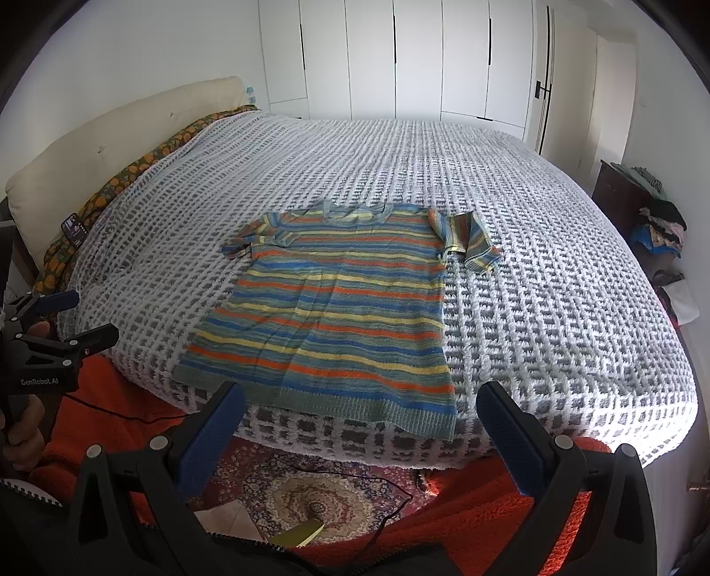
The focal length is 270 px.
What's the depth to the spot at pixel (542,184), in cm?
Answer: 73.9 cm
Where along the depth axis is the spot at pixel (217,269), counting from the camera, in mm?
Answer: 491 mm
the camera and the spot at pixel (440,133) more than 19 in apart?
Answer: Yep
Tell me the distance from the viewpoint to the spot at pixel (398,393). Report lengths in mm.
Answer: 286 mm
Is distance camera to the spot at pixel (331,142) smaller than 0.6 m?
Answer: Nope
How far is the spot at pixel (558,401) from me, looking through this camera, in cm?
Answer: 24.8 cm
